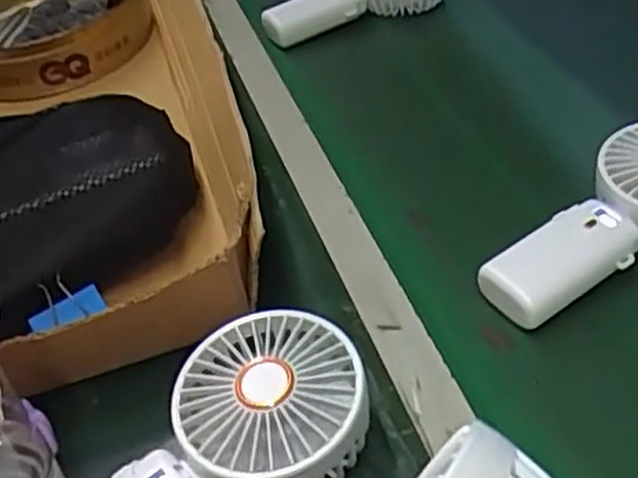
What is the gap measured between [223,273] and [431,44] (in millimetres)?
431

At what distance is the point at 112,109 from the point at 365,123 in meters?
0.32

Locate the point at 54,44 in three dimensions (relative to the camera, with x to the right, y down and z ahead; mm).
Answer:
(-208, -153, 605)

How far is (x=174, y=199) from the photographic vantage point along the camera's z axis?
48.4cm

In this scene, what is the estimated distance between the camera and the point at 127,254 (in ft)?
1.50

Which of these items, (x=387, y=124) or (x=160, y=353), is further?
(x=387, y=124)

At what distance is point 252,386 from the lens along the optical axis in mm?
367

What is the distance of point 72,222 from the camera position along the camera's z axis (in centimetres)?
45.7

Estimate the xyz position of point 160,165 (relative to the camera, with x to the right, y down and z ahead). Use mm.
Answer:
(-98, -45, 480)

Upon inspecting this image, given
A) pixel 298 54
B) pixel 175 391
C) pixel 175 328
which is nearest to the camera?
pixel 175 391

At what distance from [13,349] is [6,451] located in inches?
1.83

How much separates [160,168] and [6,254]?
0.335 feet

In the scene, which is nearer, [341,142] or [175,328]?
[175,328]

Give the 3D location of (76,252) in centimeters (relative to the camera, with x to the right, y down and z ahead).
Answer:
(-13.7, 0.7, 44.3)

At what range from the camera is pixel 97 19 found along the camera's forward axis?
2.114 feet

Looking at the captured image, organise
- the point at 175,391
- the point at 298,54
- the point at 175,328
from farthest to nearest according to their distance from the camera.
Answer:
the point at 298,54 > the point at 175,328 > the point at 175,391

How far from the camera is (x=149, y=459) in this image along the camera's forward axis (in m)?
0.35

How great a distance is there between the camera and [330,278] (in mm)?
459

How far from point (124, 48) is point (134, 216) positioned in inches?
9.57

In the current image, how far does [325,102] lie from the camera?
2.446 ft

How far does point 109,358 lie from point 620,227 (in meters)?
0.30

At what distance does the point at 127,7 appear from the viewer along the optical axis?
2.141 ft

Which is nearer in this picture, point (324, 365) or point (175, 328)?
point (324, 365)
